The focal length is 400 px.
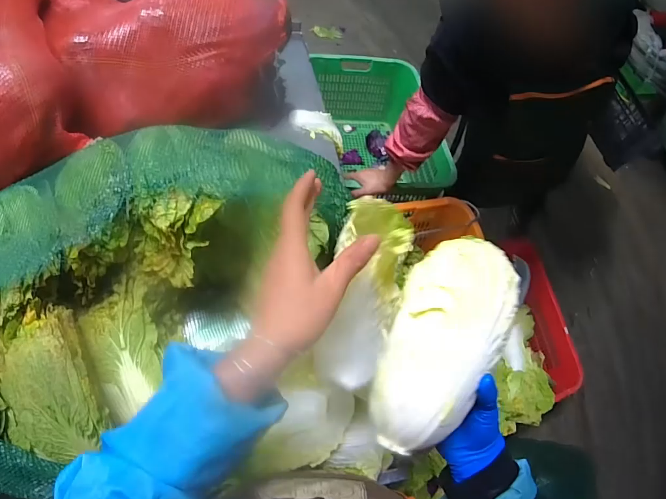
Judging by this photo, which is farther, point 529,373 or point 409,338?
point 529,373

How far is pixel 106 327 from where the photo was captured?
46.7 cm

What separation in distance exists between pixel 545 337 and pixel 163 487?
150.1cm

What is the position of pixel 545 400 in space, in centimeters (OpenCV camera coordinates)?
(48.4, 32.4, 75.4)

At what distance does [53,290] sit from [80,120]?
32.4cm

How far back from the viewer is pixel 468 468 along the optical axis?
0.338m

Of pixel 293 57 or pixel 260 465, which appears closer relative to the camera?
pixel 260 465

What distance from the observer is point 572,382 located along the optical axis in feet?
3.844

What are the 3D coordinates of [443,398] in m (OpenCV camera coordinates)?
(0.086, 0.110, 0.280)

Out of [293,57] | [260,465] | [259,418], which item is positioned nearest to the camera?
[259,418]

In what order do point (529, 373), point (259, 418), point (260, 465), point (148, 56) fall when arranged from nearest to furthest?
point (259, 418), point (260, 465), point (148, 56), point (529, 373)

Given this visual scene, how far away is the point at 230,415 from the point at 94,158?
45.0cm

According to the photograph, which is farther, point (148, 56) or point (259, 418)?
point (148, 56)

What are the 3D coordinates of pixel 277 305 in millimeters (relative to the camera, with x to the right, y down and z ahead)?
(-39, 40, 280)

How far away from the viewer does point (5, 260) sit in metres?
0.381

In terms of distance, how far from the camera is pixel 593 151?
237.7cm

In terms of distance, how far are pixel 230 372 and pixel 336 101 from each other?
1.408 metres

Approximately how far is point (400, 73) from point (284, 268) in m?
1.338

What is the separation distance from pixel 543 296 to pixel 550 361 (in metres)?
0.249

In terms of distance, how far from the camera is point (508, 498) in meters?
0.302

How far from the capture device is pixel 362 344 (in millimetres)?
409

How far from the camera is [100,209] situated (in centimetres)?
42.5

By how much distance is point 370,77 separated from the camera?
142.7 cm
